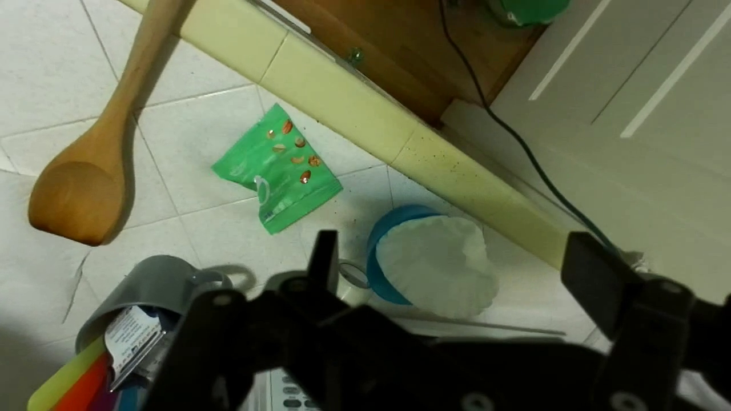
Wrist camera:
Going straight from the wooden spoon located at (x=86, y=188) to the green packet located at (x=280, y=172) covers 165mm.
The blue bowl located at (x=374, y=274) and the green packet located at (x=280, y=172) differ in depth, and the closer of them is the green packet.
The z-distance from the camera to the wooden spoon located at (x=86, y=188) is 364mm.
